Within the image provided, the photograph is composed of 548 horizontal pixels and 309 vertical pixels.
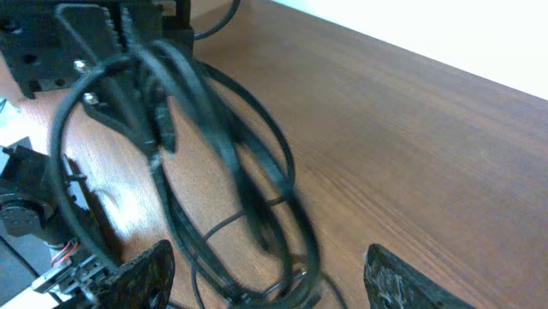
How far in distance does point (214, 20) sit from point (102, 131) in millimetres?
516

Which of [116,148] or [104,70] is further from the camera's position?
[116,148]

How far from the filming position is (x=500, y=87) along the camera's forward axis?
0.548 metres

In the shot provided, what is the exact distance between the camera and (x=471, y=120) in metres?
0.503

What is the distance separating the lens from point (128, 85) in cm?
13.2

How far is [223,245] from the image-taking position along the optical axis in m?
0.413

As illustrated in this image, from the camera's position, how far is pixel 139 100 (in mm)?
132

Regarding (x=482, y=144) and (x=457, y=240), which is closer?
(x=457, y=240)

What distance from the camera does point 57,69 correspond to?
15.7cm

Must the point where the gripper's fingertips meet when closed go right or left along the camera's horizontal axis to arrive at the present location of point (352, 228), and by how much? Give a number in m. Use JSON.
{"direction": "right", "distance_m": 0.117}

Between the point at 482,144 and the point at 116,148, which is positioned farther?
the point at 116,148

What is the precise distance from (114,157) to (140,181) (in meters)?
0.102

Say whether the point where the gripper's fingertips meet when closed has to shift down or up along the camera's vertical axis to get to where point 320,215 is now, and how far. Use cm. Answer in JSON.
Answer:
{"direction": "down", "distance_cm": 5.9}

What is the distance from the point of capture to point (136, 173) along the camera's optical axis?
0.525 meters

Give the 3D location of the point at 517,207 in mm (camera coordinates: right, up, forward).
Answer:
(349, -76, 391)

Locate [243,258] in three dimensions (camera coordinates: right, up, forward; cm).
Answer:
(-4.0, -14.9, 39.6)

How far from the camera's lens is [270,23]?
847 mm

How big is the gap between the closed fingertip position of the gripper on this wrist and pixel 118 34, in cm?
13.5

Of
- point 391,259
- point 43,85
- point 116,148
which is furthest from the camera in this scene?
point 116,148

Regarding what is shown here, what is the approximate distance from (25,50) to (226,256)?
0.334 m

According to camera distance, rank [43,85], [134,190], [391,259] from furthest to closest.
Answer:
[134,190] > [43,85] > [391,259]

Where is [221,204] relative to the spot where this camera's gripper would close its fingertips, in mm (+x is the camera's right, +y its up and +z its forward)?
(-82, -49, 363)

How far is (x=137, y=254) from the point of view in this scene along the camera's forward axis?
1.381ft

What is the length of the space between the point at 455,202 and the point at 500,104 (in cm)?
25.7

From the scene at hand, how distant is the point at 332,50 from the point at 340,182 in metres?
0.404

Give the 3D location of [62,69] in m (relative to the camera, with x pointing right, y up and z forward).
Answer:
(-0.120, 0.048, 0.158)
